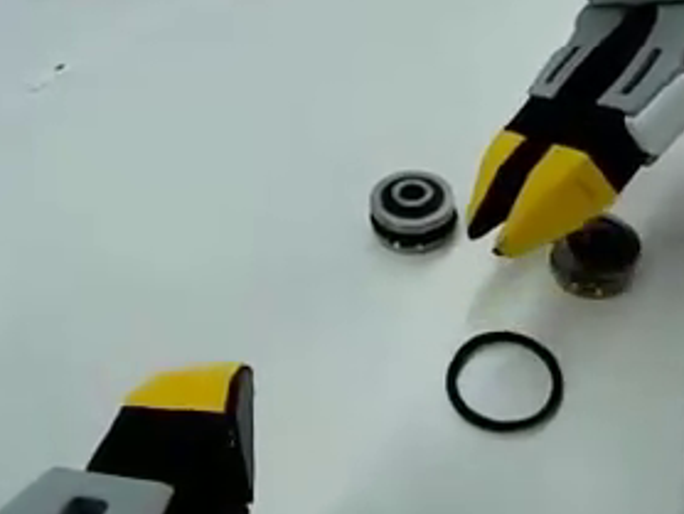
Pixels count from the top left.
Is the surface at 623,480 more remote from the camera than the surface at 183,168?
no
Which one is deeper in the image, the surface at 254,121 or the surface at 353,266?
the surface at 254,121
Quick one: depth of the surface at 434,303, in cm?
23.1 cm
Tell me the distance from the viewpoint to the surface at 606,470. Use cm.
16.6 cm
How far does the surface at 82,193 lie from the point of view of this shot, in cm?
31.5 cm
